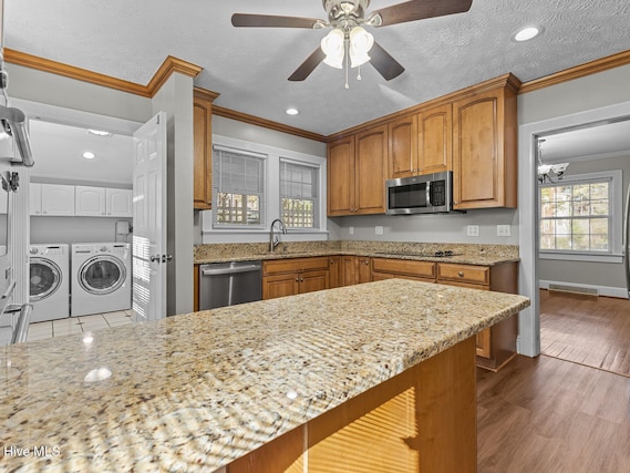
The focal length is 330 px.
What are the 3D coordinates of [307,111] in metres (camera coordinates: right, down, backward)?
(-0.09, -1.39, -3.67)

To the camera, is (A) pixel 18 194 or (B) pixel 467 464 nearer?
(B) pixel 467 464

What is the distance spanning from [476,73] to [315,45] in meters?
1.46

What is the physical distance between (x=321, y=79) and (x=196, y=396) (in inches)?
116

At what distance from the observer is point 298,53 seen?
2484 millimetres

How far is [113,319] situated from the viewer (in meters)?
4.83

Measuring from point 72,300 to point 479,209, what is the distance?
221 inches

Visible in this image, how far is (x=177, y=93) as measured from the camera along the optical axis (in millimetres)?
2610

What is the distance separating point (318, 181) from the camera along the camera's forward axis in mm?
4704

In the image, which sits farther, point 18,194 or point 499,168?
point 499,168

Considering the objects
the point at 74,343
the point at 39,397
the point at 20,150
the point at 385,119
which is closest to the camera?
the point at 39,397

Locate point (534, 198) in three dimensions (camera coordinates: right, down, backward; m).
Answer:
(2.00, -0.34, -3.03)

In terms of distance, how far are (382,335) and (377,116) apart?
364 centimetres

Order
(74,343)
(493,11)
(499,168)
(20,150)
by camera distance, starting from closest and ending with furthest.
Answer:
(74,343), (20,150), (493,11), (499,168)

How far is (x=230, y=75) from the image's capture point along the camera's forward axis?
9.27ft

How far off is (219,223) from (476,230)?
110 inches

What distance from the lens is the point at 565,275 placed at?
235 inches

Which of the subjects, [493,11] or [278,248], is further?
[278,248]

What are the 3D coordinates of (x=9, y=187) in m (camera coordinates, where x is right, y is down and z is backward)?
(-1.06, -0.17, -1.14)

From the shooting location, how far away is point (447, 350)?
3.22 ft

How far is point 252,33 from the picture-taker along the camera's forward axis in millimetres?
2234

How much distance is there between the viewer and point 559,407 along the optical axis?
2180 mm

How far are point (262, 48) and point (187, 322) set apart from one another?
2.25m
